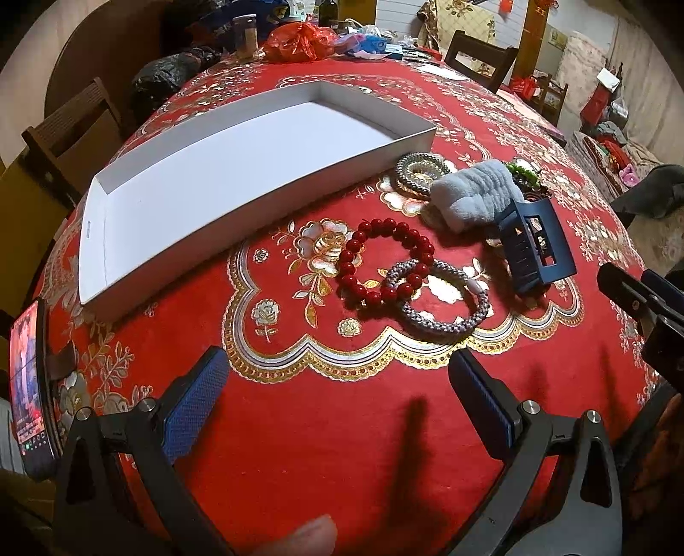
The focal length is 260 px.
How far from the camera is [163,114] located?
0.36 m

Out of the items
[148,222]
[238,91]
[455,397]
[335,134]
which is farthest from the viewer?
[238,91]

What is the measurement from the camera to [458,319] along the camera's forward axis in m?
0.15

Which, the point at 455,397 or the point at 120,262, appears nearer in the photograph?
the point at 455,397

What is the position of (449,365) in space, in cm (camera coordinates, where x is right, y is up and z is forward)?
(5.2, -4.0, 11.1)

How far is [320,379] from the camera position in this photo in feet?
0.43

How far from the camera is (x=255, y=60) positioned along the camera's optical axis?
0.58 meters

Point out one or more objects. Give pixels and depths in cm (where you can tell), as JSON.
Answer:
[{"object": "white box", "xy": [240, 171], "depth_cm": 22.3}, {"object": "red bead bracelet", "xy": [381, 263]}]

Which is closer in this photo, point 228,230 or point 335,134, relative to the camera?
point 228,230

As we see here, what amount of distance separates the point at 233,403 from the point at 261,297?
65mm

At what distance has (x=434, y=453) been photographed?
10.8 cm

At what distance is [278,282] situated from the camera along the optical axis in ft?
0.53

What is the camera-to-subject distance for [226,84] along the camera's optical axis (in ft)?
1.43

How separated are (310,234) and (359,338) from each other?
0.08 metres

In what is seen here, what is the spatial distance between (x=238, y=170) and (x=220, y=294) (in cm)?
13.4

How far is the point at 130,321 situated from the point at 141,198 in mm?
147

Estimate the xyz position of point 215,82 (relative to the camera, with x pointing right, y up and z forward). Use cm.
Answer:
(-30.3, 48.6, 46.0)

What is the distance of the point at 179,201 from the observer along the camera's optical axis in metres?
0.20
